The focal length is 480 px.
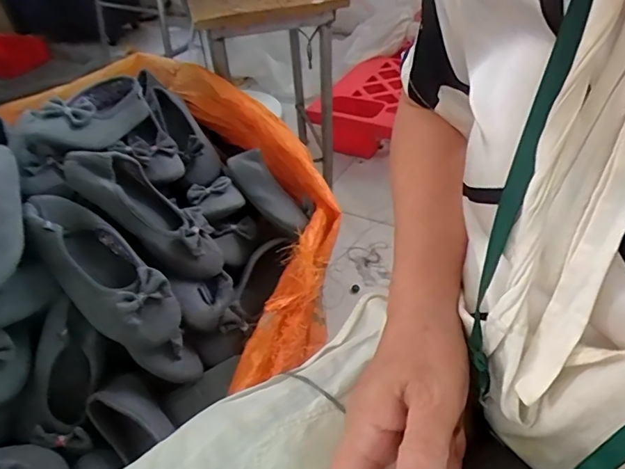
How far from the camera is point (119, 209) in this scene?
2.024ft

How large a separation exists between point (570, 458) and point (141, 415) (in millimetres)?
477

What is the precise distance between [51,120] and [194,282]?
1.059 feet

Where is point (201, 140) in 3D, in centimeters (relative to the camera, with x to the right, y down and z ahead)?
(-19.9, -16.7, 85.1)

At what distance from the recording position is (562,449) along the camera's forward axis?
0.817 ft

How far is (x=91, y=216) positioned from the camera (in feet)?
2.012

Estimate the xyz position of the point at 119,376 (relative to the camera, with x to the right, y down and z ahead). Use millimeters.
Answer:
(-257, 190, 630)

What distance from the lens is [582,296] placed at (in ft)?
0.636

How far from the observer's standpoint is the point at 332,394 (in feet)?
1.099

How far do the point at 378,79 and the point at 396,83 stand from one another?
69 millimetres

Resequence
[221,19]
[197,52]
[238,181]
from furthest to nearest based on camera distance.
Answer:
[197,52]
[221,19]
[238,181]

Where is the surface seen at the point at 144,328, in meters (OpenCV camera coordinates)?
(-0.206, 0.116, 0.581)

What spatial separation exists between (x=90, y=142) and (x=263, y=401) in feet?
1.801

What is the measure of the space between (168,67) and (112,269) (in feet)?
2.309

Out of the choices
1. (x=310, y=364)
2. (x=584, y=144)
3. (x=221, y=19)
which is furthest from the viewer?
(x=221, y=19)

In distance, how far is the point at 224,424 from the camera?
1.071 ft

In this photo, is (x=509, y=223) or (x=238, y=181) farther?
(x=238, y=181)

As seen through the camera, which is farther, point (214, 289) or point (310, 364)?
point (214, 289)

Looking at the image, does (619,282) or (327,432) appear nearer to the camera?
(619,282)

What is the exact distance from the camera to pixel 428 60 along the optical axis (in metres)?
0.338

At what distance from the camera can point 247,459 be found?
0.298 m

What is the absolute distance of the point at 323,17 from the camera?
975 millimetres

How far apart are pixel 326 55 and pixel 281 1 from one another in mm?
137
